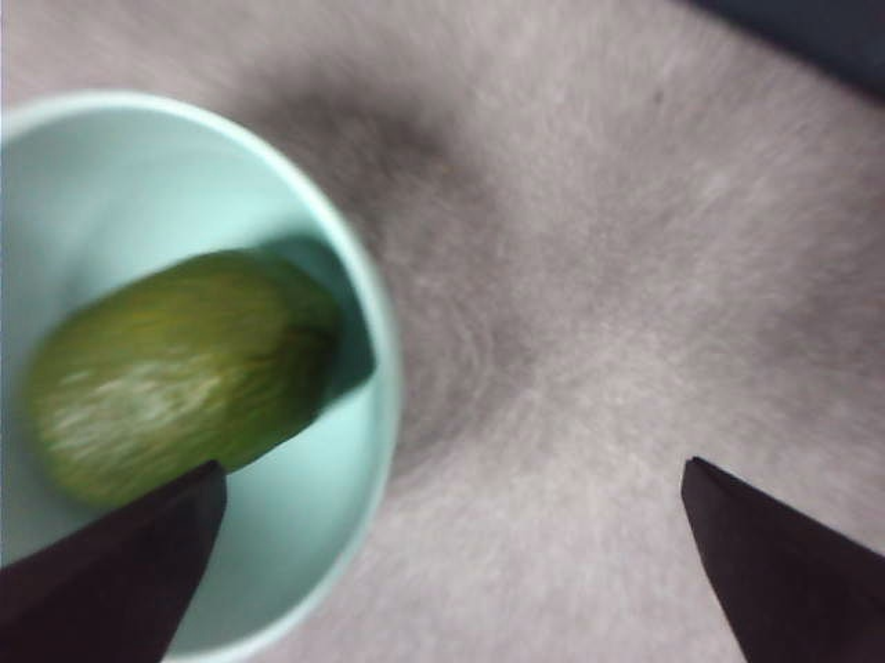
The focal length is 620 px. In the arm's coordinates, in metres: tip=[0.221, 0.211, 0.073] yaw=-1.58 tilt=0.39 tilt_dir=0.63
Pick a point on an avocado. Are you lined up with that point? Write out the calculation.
Avocado: pixel (198, 365)
Spot straight below the gripper: (498, 426)
Error right in the image ≈ -0.054 m
Error up in the image ≈ 0.021 m
Image right, in the arm's axes = (cos(yaw), sin(yaw)) = (cos(-1.58), sin(-1.58)) = (-0.009, -1.000)
Image up, in the arm's axes = (-sin(yaw), cos(yaw)) = (1.000, -0.009)
Move = error right × image right + error up × image up = -0.054 × (-0.009, -1.000) + 0.021 × (1.000, -0.009) = (0.021, 0.054) m
New position = tip + move = (0.221, 0.211) + (0.021, 0.054) = (0.242, 0.265) m
Distance to move = √(0.021² + 0.054²) = 0.058 m
Lined up (within 0.02 m)? 0.058 ≥ 0.02, so no
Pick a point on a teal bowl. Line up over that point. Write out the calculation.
Teal bowl: pixel (127, 183)
Spot straight below the gripper: (498, 426)
Error right in the image ≈ -0.087 m
Error up in the image ≈ 0.062 m
Image right, in the arm's axes = (cos(yaw), sin(yaw)) = (cos(-1.58), sin(-1.58)) = (-0.009, -1.000)
Image up, in the arm's axes = (-sin(yaw), cos(yaw)) = (1.000, -0.009)
Move = error right × image right + error up × image up = -0.087 × (-0.009, -1.000) + 0.062 × (1.000, -0.009) = (0.063, 0.086) m
New position = tip + move = (0.221, 0.211) + (0.063, 0.086) = (0.284, 0.297) m
Distance to move = √(0.063² + 0.086²) = 0.107 m
Lined up before the move (within 0.02 m)? 0.107 ≥ 0.02, so no
